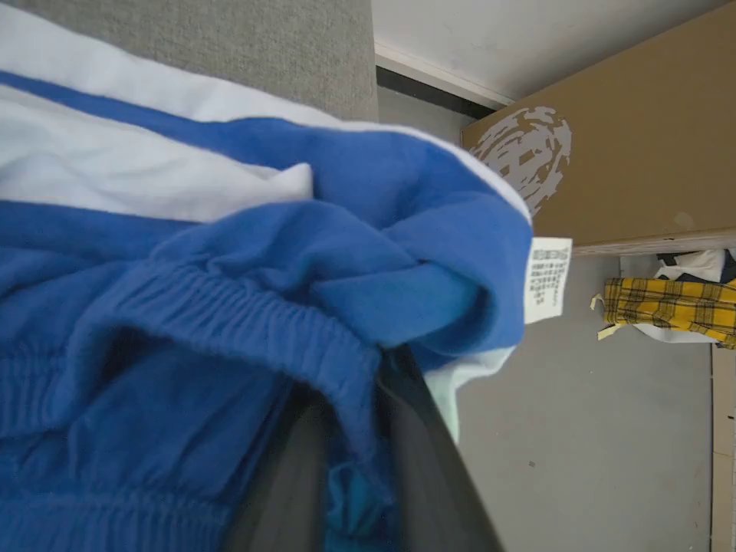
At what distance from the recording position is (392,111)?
612 mm

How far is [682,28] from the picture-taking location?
0.432m

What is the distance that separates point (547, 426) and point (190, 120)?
0.908 metres

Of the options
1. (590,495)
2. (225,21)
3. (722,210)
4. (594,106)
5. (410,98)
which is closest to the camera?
(225,21)

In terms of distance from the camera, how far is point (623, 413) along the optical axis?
966mm

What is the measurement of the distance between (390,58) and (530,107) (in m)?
0.233

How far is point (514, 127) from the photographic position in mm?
619

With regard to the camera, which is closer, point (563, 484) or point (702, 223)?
point (702, 223)

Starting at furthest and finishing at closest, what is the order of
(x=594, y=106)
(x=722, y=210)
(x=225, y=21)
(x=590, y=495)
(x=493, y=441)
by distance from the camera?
1. (x=590, y=495)
2. (x=493, y=441)
3. (x=594, y=106)
4. (x=722, y=210)
5. (x=225, y=21)

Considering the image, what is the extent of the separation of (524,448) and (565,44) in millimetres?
725

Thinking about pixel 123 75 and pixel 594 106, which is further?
pixel 594 106

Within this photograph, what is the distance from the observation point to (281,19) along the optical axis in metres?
0.153

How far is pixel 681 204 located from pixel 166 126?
0.549 meters

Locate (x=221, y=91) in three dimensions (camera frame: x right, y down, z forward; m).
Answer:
(-0.050, -0.062, 0.125)

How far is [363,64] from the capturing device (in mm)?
189

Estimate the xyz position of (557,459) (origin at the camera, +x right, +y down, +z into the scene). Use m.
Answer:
(0.413, 0.400, 0.824)

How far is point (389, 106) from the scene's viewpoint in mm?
609

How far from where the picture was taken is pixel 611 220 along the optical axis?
510mm

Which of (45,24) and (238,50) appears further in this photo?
(238,50)

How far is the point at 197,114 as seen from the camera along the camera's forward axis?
4.77 inches

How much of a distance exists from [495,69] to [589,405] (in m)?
0.778

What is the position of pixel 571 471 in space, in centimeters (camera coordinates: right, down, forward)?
(45.4, 43.8, 84.4)

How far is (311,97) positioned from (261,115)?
0.120 feet
